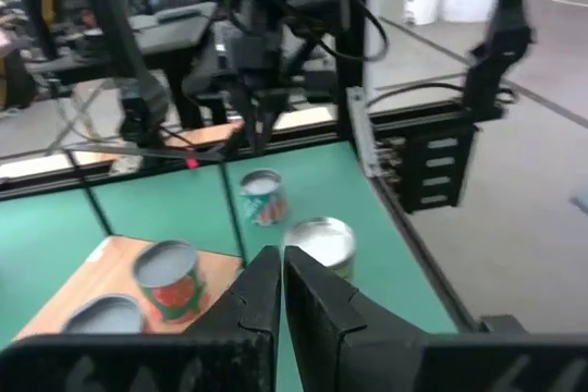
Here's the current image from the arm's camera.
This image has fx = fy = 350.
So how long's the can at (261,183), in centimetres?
I'd say 8.0 centimetres.
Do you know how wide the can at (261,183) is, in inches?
About 2.2 inches.
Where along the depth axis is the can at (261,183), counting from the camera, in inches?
It's roughly 19.4 inches from the lens.
